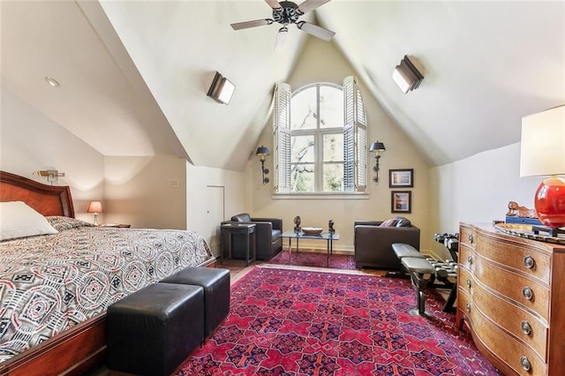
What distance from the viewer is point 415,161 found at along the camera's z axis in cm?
517

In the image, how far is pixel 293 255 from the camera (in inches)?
199

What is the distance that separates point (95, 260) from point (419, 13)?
3.32 metres

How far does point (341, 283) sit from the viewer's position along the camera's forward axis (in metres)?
3.51

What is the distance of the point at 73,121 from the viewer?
371 centimetres

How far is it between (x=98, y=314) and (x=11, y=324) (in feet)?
1.59

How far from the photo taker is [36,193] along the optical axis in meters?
3.36

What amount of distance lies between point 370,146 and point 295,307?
3598 millimetres

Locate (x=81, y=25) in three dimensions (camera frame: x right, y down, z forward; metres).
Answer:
(-1.87, -1.51, 2.47)

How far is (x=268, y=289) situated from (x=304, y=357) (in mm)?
1372

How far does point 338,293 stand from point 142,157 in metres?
3.54

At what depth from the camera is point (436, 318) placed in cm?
257

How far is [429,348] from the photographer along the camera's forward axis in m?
2.08

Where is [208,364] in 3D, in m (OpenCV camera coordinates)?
(-0.52, 1.25, 1.88)

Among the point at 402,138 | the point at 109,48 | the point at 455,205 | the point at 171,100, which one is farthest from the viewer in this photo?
the point at 402,138

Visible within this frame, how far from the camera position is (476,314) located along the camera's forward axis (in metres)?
2.01

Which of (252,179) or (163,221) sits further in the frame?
(252,179)

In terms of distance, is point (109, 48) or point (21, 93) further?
point (21, 93)

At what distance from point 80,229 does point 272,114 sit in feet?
13.0

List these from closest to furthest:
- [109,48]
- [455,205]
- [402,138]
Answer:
[109,48], [455,205], [402,138]

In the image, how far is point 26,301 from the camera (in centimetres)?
141

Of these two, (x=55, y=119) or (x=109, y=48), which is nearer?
(x=109, y=48)

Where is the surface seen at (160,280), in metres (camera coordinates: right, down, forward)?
(-1.10, 0.83, 2.40)
